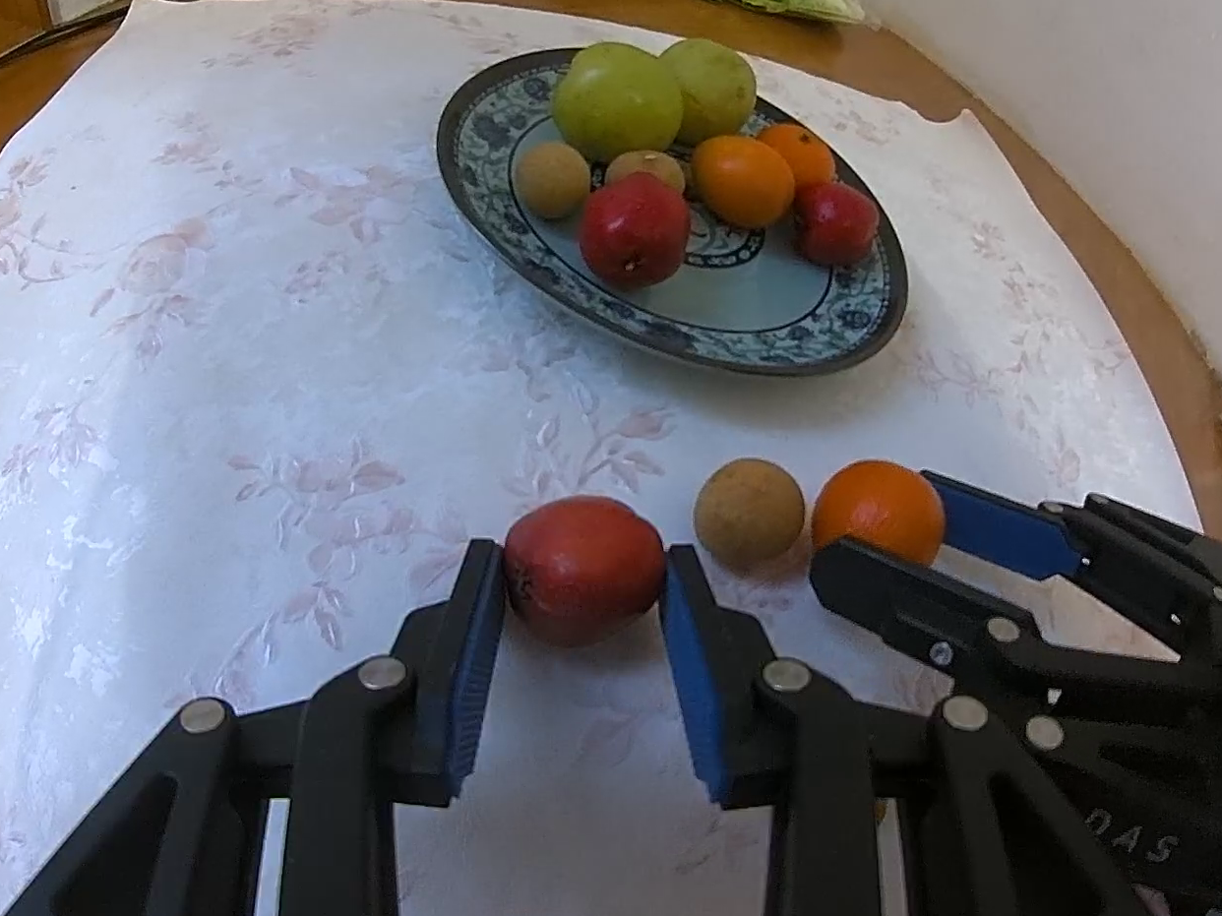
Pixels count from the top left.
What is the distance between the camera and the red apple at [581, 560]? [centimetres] 10.3 cm.
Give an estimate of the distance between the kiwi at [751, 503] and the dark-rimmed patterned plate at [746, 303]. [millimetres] Around 79 mm, point to point.
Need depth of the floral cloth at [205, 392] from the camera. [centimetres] Estimated at 13.0 cm.
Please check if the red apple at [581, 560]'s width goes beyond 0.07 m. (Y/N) N
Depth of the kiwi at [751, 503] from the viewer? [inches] That's 5.1 in.
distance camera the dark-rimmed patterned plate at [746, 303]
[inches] The depth is 7.3 in.
